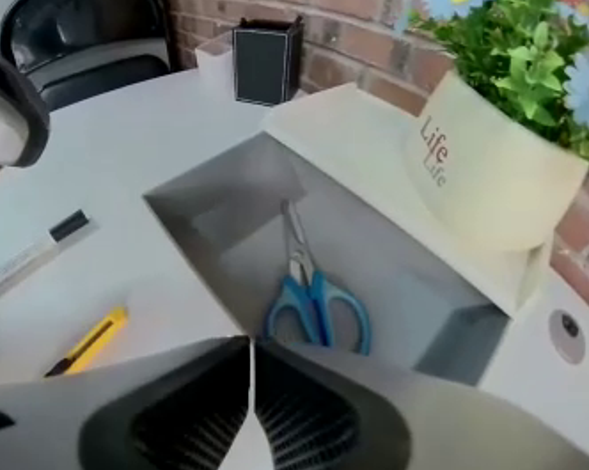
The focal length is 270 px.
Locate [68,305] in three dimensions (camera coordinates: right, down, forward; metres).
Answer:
(-0.183, 0.063, 0.172)

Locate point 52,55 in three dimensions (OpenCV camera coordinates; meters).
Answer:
(-0.574, -0.427, 0.403)

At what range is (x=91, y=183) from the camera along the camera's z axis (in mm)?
256

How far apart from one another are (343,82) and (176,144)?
0.273 metres

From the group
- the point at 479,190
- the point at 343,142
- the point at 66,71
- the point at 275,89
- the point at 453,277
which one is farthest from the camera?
the point at 66,71

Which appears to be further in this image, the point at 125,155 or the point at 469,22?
the point at 125,155

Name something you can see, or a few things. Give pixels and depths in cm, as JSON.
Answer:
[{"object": "marker", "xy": [27, 259], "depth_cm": 17.7}, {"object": "yellow utility knife", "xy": [91, 341], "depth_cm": 15.6}, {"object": "white worktop", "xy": [116, 171], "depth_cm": 27.2}, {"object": "open grey box", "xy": [222, 227], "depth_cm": 23.2}, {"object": "flower pot", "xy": [495, 178], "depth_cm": 13.0}]

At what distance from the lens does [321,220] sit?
24.5 cm

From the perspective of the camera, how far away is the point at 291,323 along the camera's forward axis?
0.188 metres

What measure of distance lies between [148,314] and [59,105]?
699mm

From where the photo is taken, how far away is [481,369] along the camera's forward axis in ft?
0.421

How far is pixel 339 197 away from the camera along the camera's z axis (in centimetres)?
22.6

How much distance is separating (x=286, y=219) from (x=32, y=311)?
24.1cm

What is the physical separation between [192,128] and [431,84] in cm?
32.3

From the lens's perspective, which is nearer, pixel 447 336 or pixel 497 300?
pixel 497 300

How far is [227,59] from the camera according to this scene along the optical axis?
0.394 metres

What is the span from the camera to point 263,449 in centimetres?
14.2

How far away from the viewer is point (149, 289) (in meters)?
0.195
